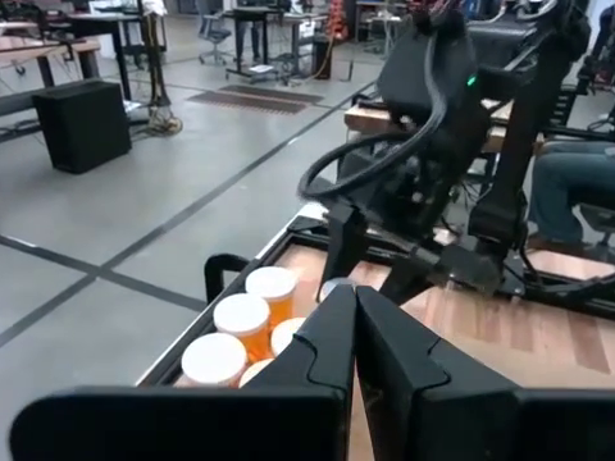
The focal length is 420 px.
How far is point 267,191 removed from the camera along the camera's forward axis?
310.3 centimetres

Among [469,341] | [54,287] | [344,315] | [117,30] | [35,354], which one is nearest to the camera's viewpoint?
[344,315]

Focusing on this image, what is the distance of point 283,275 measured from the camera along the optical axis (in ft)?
1.263

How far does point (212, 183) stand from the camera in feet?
10.521

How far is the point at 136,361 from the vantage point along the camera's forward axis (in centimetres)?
170.8

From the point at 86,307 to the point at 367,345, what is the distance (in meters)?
2.213

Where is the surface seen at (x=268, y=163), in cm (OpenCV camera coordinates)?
(-32.9, -57.4, 356.8)

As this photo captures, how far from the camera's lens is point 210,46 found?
20.931ft

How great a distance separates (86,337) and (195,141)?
2.546 metres

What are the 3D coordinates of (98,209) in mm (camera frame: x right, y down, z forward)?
(-1413, -142, 2846)

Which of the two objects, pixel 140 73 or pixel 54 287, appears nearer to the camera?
pixel 54 287

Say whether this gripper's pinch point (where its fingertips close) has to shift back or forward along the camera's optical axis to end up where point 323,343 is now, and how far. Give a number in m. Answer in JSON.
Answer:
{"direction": "back", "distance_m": 0.038}

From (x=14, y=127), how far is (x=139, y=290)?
2.534 m

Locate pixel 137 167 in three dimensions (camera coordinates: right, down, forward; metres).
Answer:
(-1.400, -0.524, 3.480)

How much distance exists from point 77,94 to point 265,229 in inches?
73.49

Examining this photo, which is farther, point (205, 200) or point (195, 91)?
point (195, 91)

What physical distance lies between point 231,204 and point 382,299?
2.887 m

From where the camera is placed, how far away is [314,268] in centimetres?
76.2

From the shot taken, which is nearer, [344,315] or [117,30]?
[344,315]

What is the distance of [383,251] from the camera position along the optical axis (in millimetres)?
794

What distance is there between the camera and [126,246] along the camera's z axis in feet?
8.086

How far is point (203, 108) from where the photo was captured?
494.0cm

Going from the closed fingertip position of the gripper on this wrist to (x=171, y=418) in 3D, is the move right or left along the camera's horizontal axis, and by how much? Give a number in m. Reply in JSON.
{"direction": "left", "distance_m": 0.026}

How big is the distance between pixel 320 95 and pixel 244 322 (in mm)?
5401

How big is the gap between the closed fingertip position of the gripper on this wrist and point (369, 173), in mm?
234

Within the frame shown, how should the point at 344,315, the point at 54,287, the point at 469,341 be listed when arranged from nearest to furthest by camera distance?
1. the point at 344,315
2. the point at 469,341
3. the point at 54,287

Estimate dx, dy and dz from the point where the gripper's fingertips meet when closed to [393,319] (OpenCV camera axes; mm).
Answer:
(3, -2, -27)
